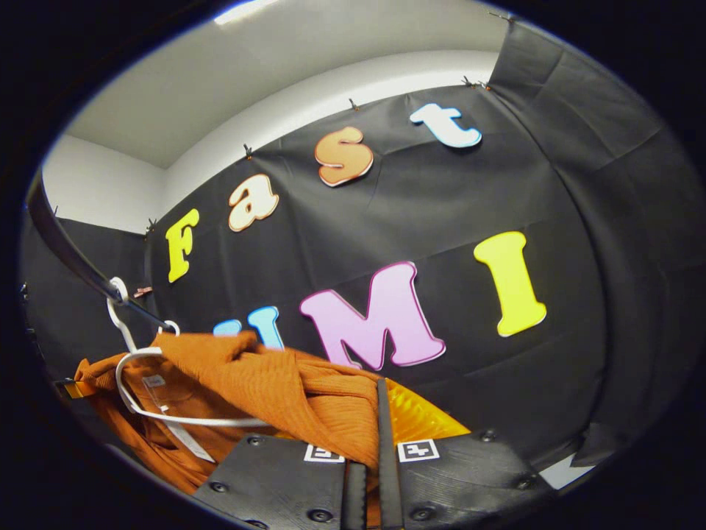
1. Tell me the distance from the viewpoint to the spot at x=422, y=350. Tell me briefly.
About 0.531m.
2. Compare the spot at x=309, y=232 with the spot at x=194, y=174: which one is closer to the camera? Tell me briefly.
The spot at x=309, y=232 is closest.
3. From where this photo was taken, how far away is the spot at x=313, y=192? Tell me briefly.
It's roughly 0.729m from the lens.
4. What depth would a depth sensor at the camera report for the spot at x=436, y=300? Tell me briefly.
0.549m.
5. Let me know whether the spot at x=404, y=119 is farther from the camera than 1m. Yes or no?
no
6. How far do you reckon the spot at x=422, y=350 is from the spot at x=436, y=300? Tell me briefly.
The distance is about 0.148m.
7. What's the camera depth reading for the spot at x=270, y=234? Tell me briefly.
Looks like 0.741m.
